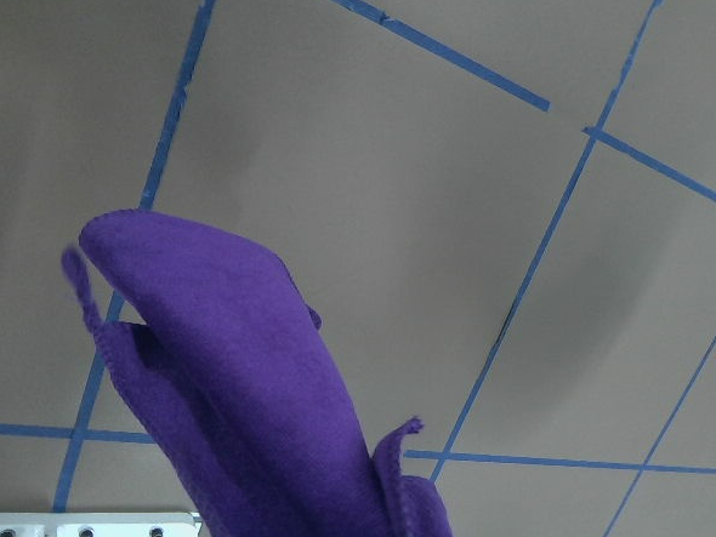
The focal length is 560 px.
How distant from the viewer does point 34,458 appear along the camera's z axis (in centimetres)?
46.2

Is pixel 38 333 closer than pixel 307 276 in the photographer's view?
Yes

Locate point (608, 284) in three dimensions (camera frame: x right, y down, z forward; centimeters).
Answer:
(30.2, 1.9, 67.5)

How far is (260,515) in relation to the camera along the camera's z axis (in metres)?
0.209

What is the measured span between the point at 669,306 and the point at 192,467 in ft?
2.297

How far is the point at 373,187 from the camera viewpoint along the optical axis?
500mm

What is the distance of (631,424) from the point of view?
31.71 inches

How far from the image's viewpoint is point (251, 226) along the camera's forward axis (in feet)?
1.535

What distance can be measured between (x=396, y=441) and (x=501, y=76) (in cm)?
39.9

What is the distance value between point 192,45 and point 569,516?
31.57 inches

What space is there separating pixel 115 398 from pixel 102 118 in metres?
0.227

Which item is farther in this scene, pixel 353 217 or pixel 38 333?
pixel 353 217

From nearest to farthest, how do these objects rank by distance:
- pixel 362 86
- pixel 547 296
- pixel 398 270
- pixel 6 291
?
1. pixel 6 291
2. pixel 362 86
3. pixel 398 270
4. pixel 547 296

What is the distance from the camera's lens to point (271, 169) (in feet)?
1.501

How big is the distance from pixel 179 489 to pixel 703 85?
0.691 m

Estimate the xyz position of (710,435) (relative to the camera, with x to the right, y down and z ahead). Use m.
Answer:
(0.582, 0.276, 0.914)

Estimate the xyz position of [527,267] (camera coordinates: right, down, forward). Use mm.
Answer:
(184, -1, 610)

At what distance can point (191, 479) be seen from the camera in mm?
228

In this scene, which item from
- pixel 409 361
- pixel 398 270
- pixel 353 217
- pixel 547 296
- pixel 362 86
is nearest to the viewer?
pixel 362 86

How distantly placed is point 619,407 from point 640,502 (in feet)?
0.785

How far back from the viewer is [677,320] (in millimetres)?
758

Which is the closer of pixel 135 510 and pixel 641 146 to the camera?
pixel 135 510

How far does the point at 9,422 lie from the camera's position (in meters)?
0.443
